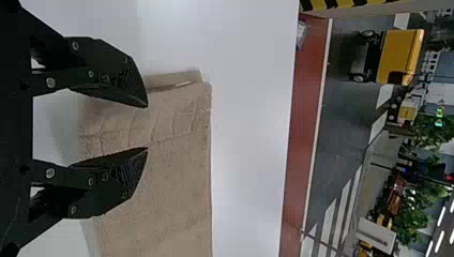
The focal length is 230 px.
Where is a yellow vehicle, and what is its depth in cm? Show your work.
Location: (388, 66)
Opposite edges: (386, 84), (389, 30)
Size in pixels = √((389 − 386)² + (84 − 30)²) = 54 px
Physical size ≈ 72.1 cm
Distance = focal length × physical size ÷ size in pixels = 230 × 72.1 ÷ 54 = 307.1 cm
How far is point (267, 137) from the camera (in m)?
0.490
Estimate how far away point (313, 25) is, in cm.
227.5
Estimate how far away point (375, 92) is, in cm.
521.7
